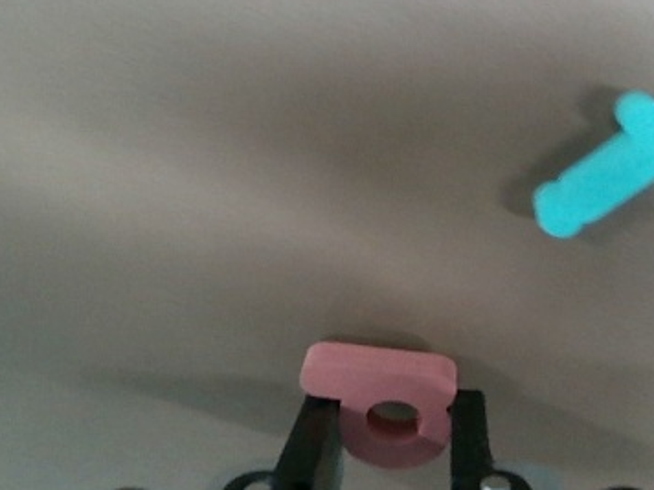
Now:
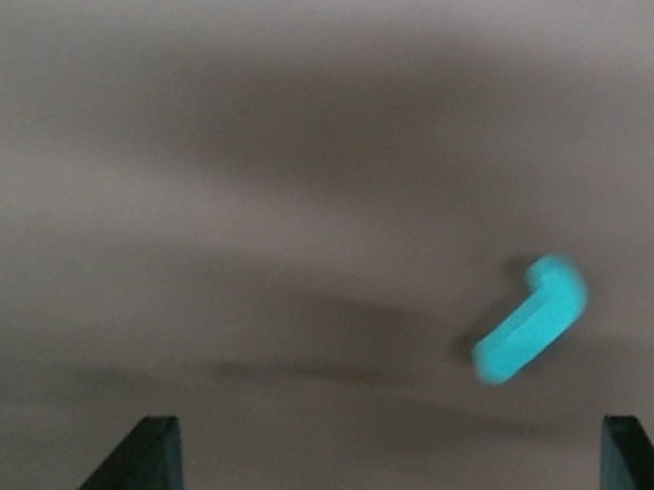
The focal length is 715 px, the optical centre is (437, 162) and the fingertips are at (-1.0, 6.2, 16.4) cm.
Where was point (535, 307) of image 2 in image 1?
[619, 145]
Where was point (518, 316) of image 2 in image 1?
[596, 156]
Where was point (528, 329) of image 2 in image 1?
[605, 173]
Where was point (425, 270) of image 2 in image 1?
[487, 82]
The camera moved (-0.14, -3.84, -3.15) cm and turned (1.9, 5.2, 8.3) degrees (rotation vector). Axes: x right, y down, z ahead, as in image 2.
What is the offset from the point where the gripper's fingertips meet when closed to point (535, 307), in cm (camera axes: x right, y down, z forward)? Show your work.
Match in image 1: (619, 145)
Lens distortion: small
Corrected for the turn = (619, 145) rotated by (-1.9, -5.2, -8.3) degrees = (549, 148)
Disparity in y = 148 − 307 = -159 px
Pixels from centre = 148 − 162 = -14 px
Depth = (focal length × move down − pixels from centre × move ahead) ÷ disparity = (715 × (-3.84) − (-14) × (-3.15)) ÷ (-159) = (-2745.6 − 44.1) ÷ (-159) = -2789.7 ÷ (-159) = 17.5 cm
Right of the camera = (x − centre x) × depth ÷ focal length = (535 − 437) × 17.5 ÷ 715 = 2.4 cm
Down from the camera = (y − centre y) × depth ÷ focal length = (307 − 162) × 17.5 ÷ 715 = 3.5 cm
From the fingertips = (right, down, depth) − fingertips = (2.4, 3.5, 17.5) − (-1.0, 6.2, 16.4) = (3.4, -2.7, 1.1) cm
Between the fingers? no
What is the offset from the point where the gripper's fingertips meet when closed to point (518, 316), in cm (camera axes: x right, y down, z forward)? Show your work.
Match in image 1: (596, 156)
Lens distortion: small
Corrected for the turn = (596, 156) rotated by (-1.9, -5.2, -8.3) degrees = (528, 162)
Disparity in y = 162 − 316 = -154 px
Pixels from centre = 162 − 162 = 0 px
Depth = (focal length × move down − pixels from centre × move ahead) ÷ disparity = (715 × (-3.84) − 0 × (-3.15)) ÷ (-154) = (-2745.6 − 0) ÷ (-154) = -2745.6 ÷ (-154) = 17.8 cm
Right of the camera = (x − centre x) × depth ÷ focal length = (518 − 437) × 17.8 ÷ 715 = 2.0 cm
Down from the camera = (y − centre y) × depth ÷ focal length = (316 − 162) × 17.8 ÷ 715 = 3.8 cm
From the fingertips = (right, down, depth) − fingertips = (2.0, 3.8, 17.8) − (-1.0, 6.2, 16.4) = (3.0, -2.4, 1.4) cm
Between the fingers? no
